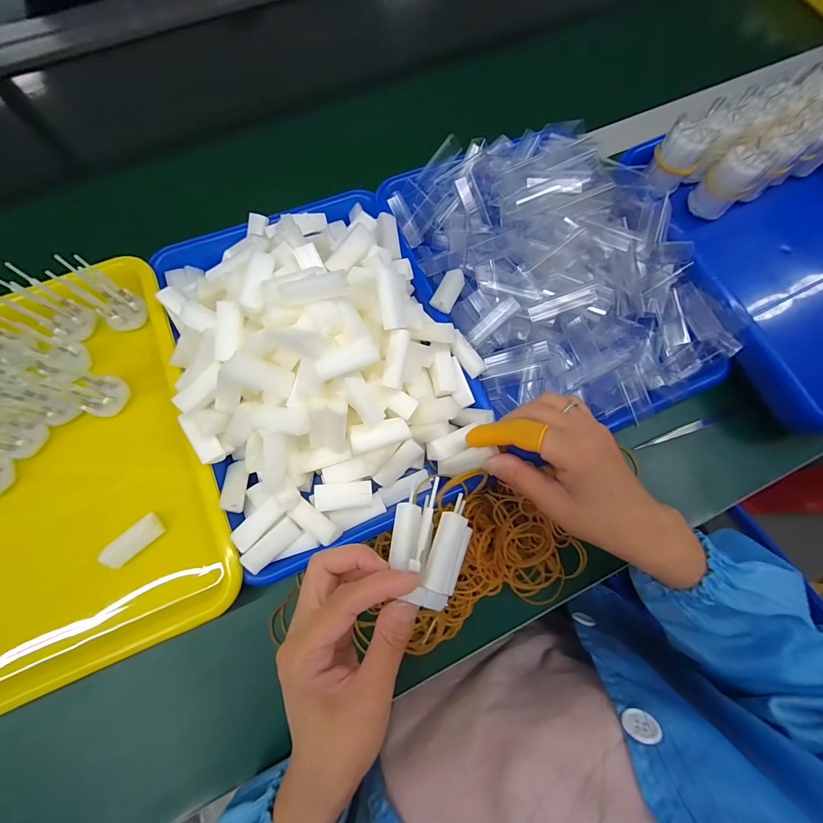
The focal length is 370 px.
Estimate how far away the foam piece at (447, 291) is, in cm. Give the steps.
Opposite edges: (460, 269), (437, 310)
Actual size ≈ 4.5 cm
Apparent size = sqrt((460 - 437)^2 + (310 - 269)^2) = 47 px
Depth = focal length * actual size / apparent size = 370 * 4.5 / 47 = 35.4 cm
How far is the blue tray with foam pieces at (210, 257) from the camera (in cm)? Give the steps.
Opposite edges: (294, 208), (390, 528)
Actual size ≈ 27.1 cm
Apparent size = sqrt((390 - 294)^2 + (528 - 208)^2) = 334 px
Depth = focal length * actual size / apparent size = 370 * 27.1 / 334 = 30.0 cm
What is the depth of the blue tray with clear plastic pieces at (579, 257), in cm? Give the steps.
Opposite edges: (452, 137), (607, 424)
Actual size ≈ 31.2 cm
Apparent size = sqrt((607 - 452)^2 + (424 - 137)^2) = 326 px
Depth = focal length * actual size / apparent size = 370 * 31.2 / 326 = 35.4 cm
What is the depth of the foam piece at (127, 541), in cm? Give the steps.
Opposite edges: (102, 565), (160, 520)
Actual size ≈ 6.0 cm
Apparent size = sqrt((160 - 102)^2 + (565 - 520)^2) = 73 px
Depth = focal length * actual size / apparent size = 370 * 6.0 / 73 = 30.4 cm
